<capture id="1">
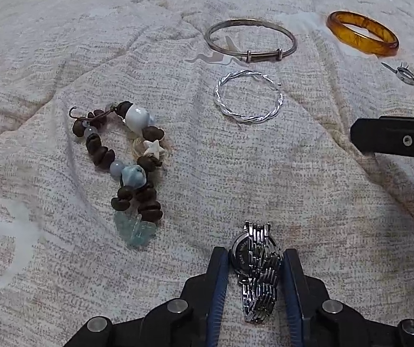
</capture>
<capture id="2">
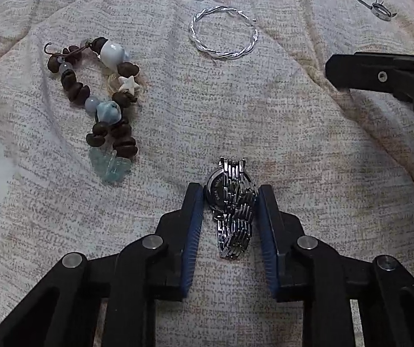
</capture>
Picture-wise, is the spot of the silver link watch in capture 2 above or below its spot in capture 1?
above
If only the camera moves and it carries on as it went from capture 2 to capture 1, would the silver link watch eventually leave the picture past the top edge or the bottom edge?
the bottom edge
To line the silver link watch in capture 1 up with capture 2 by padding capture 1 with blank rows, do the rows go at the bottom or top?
bottom
